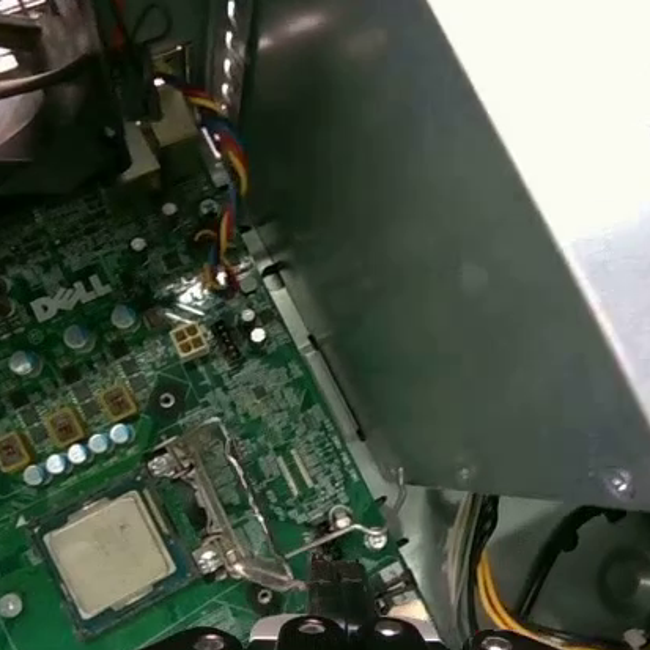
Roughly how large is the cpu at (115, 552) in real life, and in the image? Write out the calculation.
Actual size ≈ 3.5 cm
Opposite edges: (58, 575), (162, 534)
Apparent size = √((162 - 58)² + (575 - 534)²) = 112 px
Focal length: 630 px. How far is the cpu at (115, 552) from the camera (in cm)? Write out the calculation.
Depth = focal length · actual size / apparent size = 630 · 3.5 / 112 = 19.7 cm
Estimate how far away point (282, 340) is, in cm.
22.7
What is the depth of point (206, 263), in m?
0.224
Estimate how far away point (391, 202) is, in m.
0.130
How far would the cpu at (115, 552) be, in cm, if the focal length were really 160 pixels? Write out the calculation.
Depth = focal length · actual size / apparent size = 160 · 3.5 / 112 = 5.0 cm
